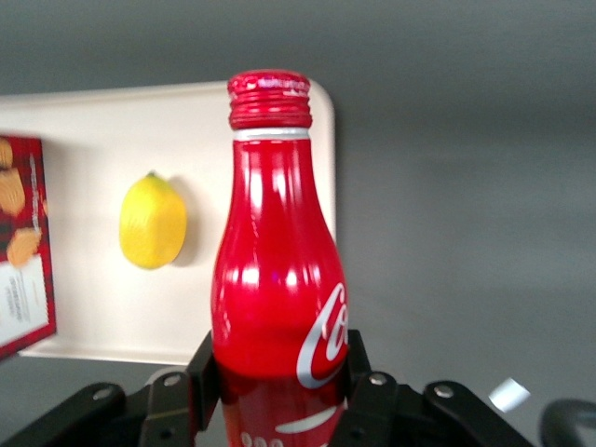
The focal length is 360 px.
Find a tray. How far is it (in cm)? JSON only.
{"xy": [113, 318], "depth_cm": 36.9}
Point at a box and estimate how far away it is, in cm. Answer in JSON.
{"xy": [23, 242], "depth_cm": 33.2}
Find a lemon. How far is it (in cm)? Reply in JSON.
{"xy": [154, 221], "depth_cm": 28.9}
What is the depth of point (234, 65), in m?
0.32
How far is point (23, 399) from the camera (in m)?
0.40
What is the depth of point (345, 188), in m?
0.32
